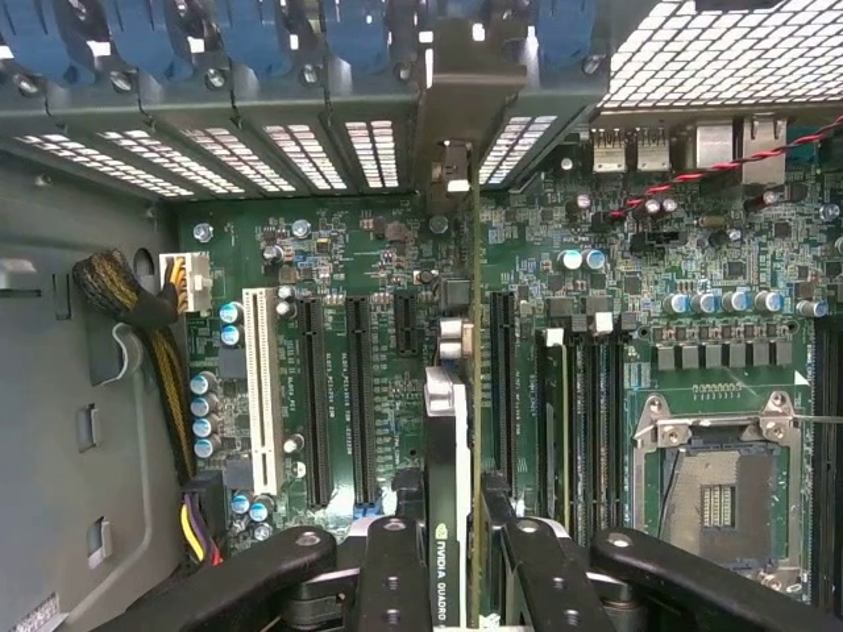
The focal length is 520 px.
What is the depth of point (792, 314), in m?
0.227
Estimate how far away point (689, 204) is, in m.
0.222
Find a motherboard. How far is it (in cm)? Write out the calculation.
Pixel: (648, 354)
Opposite edges: (192, 376), (814, 376)
Size in pixels = 814 - 192 = 622 px
Physical size: about 27.2 cm
Depth = focal length * physical size / size in pixels = 520 * 27.2 / 622 = 22.7 cm
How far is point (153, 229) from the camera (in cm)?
21.2
